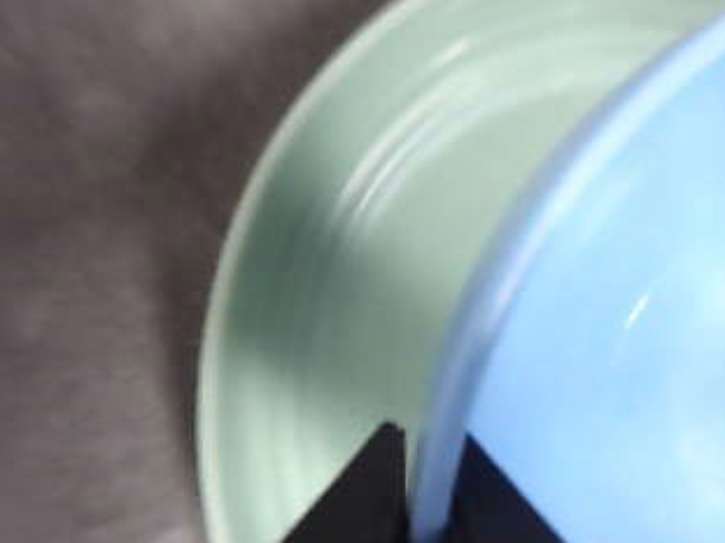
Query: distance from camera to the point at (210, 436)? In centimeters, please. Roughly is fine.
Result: 19 centimeters
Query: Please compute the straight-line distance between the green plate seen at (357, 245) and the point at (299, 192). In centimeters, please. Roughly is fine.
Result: 2 centimeters
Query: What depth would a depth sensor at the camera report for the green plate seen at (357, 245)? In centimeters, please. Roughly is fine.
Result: 22 centimeters
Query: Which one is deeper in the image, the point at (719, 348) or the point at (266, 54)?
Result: the point at (266, 54)
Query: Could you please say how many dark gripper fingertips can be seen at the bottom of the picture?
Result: Two fingertips
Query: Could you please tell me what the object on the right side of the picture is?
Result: A blue bowl
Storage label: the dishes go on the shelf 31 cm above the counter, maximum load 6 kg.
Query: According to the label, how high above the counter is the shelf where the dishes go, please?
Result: The shelf is 31 cm above the counter.
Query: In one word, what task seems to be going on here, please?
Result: Stacking
